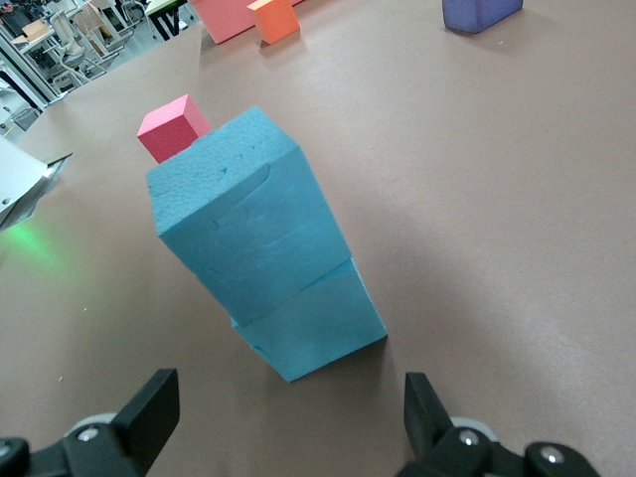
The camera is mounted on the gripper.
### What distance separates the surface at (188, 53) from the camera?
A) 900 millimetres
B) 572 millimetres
A

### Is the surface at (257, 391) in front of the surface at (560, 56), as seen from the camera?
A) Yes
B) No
A

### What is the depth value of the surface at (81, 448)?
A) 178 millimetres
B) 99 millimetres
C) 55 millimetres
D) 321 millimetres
B

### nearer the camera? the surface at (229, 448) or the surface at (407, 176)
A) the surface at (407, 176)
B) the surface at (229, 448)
B

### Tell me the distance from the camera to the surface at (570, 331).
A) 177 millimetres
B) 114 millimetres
A

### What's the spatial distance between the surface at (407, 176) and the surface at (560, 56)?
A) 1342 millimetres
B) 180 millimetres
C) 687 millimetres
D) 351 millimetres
B

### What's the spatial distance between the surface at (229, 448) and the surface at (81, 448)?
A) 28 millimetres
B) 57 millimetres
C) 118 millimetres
C

